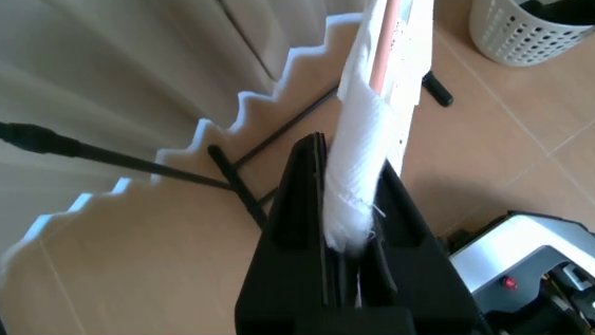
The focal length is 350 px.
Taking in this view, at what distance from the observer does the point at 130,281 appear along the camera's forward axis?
1289 millimetres

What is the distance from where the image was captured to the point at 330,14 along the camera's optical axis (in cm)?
124.1

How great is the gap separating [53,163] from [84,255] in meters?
0.586

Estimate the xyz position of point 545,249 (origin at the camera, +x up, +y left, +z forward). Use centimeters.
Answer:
(-19.7, -59.2, 79.9)

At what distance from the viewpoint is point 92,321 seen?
129.1 cm

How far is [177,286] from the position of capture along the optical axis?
124.5 cm

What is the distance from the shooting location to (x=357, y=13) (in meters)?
1.289

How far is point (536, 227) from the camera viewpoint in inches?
31.89

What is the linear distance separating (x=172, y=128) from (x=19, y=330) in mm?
1000

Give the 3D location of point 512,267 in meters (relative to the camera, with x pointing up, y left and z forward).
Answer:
(-0.241, -0.514, 0.808)

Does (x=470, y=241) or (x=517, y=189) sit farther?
(x=517, y=189)

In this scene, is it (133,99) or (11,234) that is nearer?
(133,99)

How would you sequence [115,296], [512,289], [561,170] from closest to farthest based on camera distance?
[512,289]
[561,170]
[115,296]

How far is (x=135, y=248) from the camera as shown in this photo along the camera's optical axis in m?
1.309

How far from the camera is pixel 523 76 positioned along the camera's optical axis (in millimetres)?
1110

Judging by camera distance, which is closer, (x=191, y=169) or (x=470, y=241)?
(x=470, y=241)

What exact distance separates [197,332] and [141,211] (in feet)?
1.607

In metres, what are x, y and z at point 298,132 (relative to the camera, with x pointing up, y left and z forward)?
(0.128, -0.003, 1.251)

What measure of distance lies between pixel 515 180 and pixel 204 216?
1.060 metres

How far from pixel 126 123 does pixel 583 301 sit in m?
1.294

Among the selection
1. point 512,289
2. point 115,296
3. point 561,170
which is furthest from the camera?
point 115,296

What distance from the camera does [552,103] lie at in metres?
1.076

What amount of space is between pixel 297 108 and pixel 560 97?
87.6 cm
